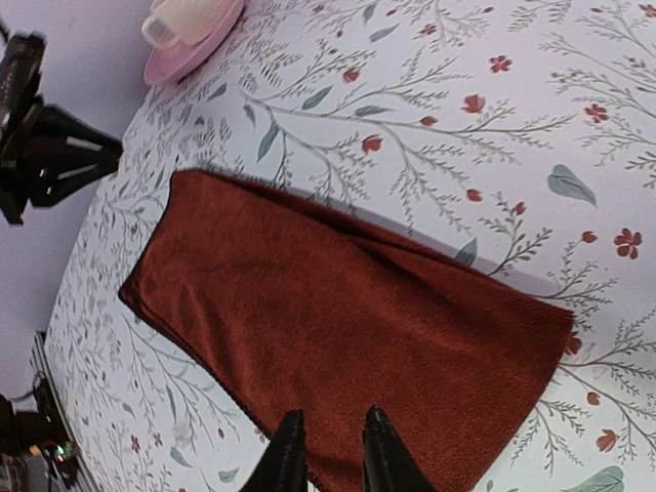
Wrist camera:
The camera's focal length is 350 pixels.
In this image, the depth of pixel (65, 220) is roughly 49 cm.
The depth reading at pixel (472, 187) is 19 cm.
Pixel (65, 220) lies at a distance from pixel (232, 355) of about 49 cm.
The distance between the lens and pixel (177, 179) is 31 cm.
